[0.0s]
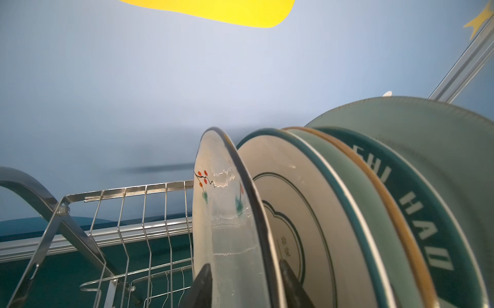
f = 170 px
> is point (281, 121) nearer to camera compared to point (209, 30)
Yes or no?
no
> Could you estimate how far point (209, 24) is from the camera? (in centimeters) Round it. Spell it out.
twenty-four centimetres
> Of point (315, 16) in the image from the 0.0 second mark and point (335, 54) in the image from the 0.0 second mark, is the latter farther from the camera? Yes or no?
yes
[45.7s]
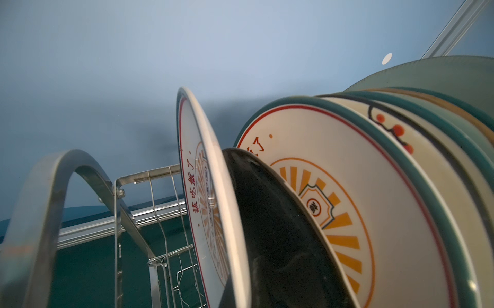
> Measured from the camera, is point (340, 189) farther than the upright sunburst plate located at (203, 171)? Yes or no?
no
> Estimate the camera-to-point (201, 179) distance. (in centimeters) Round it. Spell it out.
sixteen centimetres
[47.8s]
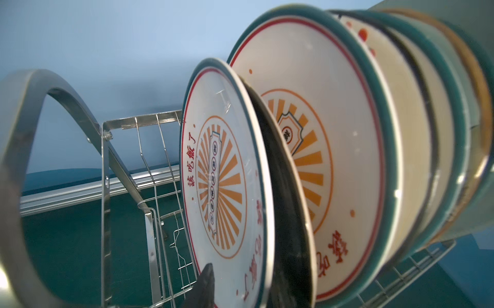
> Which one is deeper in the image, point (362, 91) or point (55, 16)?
point (55, 16)
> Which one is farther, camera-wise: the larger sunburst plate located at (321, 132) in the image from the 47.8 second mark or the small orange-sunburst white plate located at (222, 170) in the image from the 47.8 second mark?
the small orange-sunburst white plate
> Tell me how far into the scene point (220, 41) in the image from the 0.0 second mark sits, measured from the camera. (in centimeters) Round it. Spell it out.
twenty-five centimetres
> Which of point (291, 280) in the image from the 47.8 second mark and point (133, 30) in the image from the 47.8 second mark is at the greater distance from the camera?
point (133, 30) in the image from the 47.8 second mark
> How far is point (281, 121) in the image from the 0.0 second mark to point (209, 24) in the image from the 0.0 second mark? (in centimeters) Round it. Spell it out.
twenty-one centimetres
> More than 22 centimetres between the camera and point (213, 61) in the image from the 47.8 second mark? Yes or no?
no
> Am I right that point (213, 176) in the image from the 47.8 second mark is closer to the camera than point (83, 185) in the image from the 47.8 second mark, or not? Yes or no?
yes
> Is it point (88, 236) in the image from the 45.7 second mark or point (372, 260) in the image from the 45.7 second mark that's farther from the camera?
point (88, 236) in the image from the 45.7 second mark
